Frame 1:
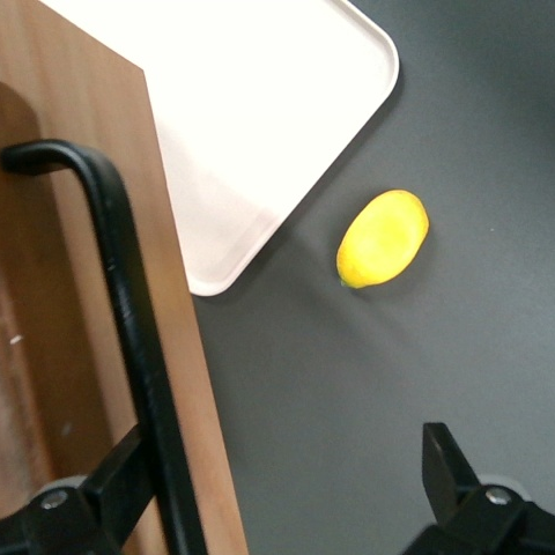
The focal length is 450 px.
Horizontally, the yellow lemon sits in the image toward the right.
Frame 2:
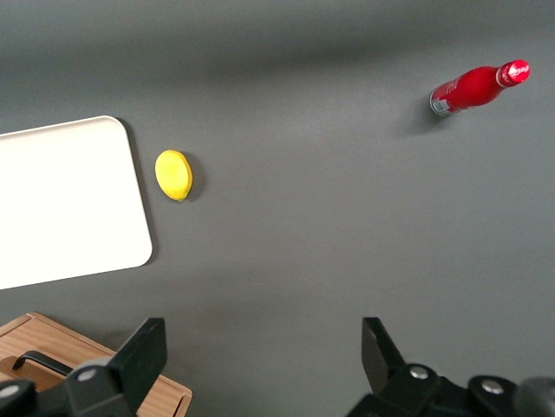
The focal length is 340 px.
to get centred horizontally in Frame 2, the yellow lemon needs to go right.
